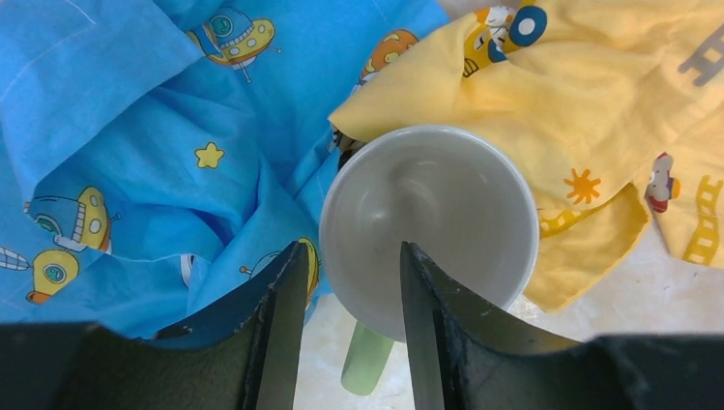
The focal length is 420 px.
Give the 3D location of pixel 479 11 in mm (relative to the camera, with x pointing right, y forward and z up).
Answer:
(58, 205, 96)

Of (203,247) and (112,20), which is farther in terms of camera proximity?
(203,247)

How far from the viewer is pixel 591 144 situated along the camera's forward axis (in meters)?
0.205

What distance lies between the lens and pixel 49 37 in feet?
0.460

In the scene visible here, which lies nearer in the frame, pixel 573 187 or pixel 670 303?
pixel 573 187

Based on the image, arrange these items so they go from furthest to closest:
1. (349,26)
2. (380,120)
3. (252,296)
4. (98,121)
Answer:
1. (349,26)
2. (380,120)
3. (98,121)
4. (252,296)

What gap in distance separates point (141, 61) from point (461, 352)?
0.156 meters

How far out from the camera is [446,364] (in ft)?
0.238

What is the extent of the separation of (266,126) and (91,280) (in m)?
0.132

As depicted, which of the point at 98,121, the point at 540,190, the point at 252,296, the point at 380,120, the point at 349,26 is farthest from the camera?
the point at 349,26

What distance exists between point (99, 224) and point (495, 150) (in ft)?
0.532

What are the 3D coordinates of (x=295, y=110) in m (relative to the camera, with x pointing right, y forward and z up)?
(-0.040, 0.248, 0.056)

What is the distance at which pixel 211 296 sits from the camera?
191 mm

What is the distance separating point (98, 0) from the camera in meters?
0.153

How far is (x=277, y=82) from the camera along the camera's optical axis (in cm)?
24.7

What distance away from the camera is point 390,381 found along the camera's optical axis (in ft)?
0.845

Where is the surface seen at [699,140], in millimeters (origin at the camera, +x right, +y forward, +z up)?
(203, 252, 39)

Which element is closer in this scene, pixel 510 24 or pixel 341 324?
pixel 510 24

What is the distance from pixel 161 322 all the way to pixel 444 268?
0.169 meters

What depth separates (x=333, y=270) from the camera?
0.154 meters

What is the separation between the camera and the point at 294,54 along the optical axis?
24.6cm

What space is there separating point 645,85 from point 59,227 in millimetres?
257

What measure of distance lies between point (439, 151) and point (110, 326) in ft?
0.684
